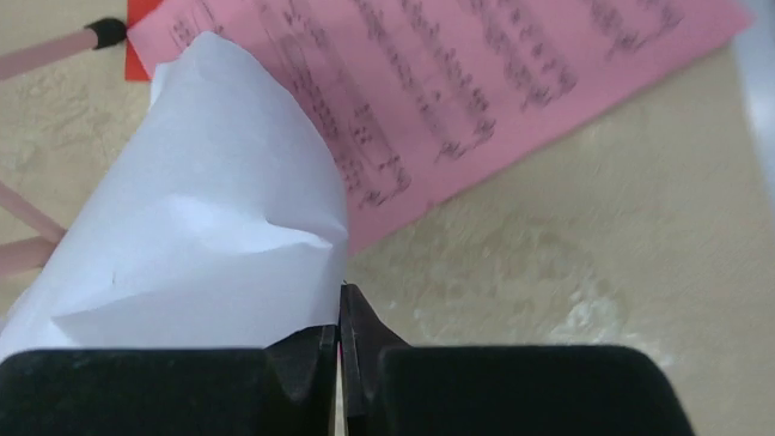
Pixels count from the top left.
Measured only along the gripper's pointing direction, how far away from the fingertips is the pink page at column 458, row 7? 7.2 in.
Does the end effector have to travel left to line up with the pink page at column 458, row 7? No.
